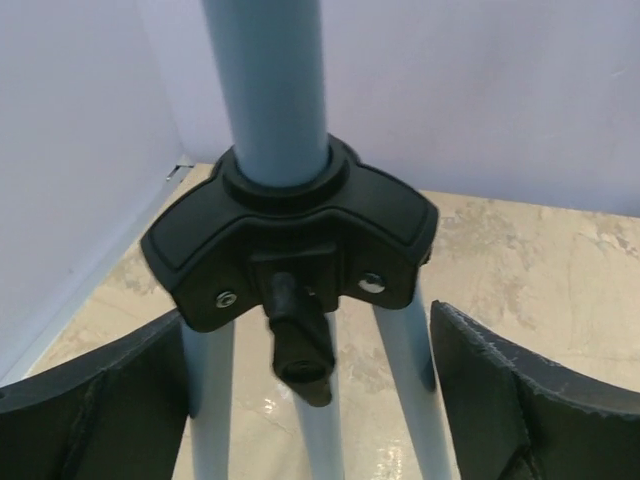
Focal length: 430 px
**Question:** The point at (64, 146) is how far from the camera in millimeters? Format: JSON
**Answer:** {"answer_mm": 482}

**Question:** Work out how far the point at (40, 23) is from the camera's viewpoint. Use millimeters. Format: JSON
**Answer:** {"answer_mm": 437}

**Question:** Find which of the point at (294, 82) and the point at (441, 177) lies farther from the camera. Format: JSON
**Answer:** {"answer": "point at (441, 177)"}

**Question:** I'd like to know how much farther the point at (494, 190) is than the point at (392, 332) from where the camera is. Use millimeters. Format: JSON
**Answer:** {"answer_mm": 481}

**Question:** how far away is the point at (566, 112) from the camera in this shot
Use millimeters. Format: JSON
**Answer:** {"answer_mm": 497}

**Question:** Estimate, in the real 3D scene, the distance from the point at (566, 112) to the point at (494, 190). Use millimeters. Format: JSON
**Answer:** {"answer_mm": 136}

